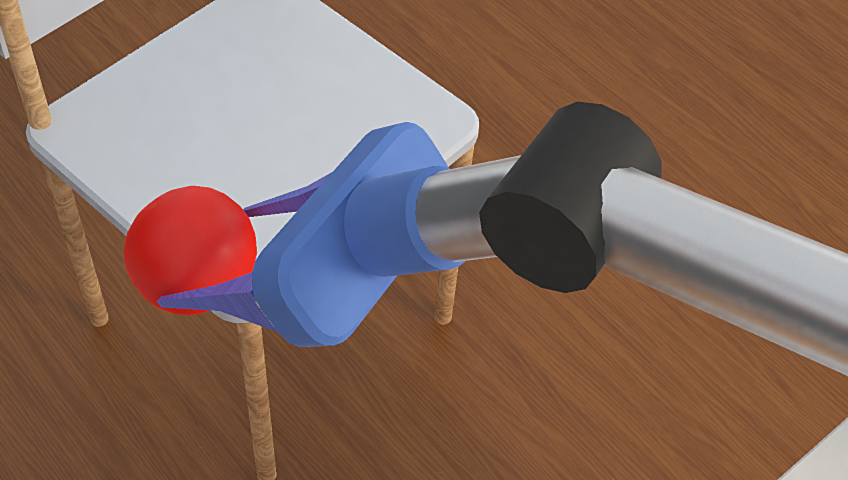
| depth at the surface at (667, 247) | 45 cm |
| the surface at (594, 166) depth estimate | 47 cm |
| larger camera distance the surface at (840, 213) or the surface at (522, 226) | the surface at (840, 213) |
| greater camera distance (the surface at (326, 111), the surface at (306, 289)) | the surface at (326, 111) |
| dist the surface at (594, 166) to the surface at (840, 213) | 176 cm |
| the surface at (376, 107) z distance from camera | 158 cm |
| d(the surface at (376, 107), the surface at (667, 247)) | 115 cm |
